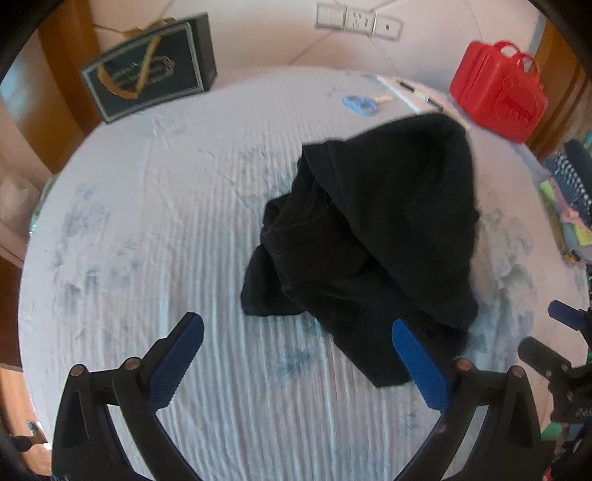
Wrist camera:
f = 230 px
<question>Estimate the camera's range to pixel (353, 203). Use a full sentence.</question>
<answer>The distance from the camera to pixel (353, 203) is 163 millimetres.</answer>
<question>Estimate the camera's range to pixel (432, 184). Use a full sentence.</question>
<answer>The distance from the camera to pixel (432, 184) is 143 millimetres.</answer>
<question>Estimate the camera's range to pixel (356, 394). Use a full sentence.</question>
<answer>The distance from the camera to pixel (356, 394) is 171 millimetres.</answer>
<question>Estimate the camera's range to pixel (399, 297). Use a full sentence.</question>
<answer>The distance from the camera to pixel (399, 297) is 177 millimetres.</answer>
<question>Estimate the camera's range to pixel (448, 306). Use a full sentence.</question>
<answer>The distance from the camera to pixel (448, 306) is 147 millimetres.</answer>
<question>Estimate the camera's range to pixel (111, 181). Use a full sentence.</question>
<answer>The distance from the camera to pixel (111, 181) is 256 millimetres.</answer>
